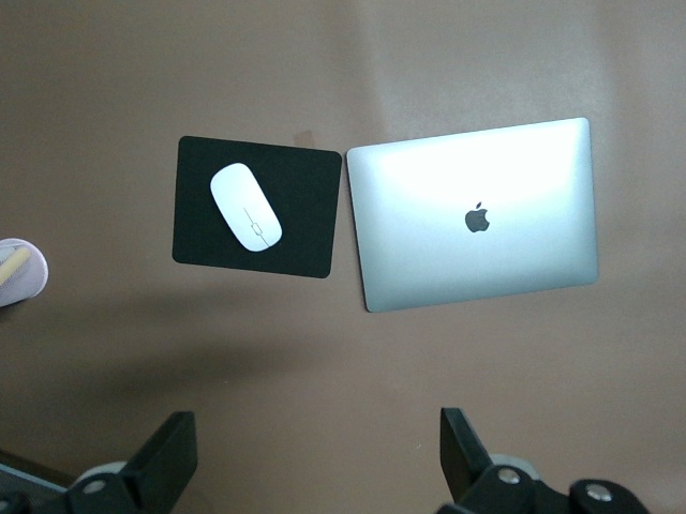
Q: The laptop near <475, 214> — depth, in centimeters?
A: 52.4
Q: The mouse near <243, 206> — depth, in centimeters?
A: 50.6
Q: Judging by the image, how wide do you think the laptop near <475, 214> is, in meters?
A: 0.211
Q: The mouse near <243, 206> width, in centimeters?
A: 5.5
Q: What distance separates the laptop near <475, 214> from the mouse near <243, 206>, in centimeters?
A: 28.9
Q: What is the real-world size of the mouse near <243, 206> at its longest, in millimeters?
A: 111
